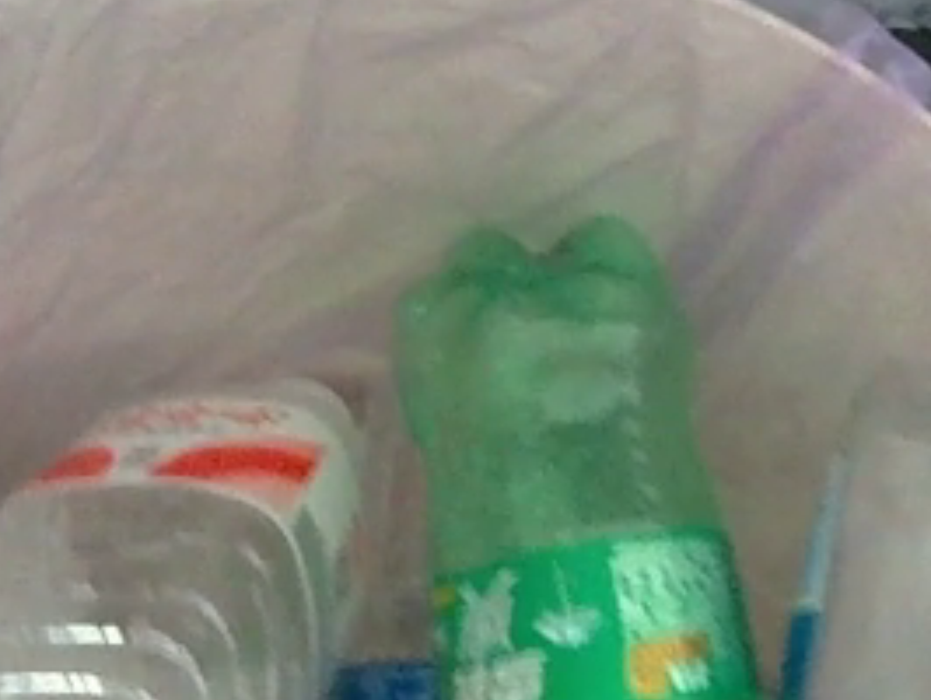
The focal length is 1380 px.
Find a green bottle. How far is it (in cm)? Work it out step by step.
Position in the image: (586, 624)
Edge pixels: (438, 684), (747, 626)
Apparent span = √((747 − 438)² + (684 − 626)²) = 314 px
Real span ≈ 5.9 cm
Depth = focal length × real span / apparent span = 1380 × 5.9 / 314 = 25.9 cm
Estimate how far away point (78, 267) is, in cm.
25.7
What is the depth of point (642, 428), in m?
0.271
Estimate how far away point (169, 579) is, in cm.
21.8
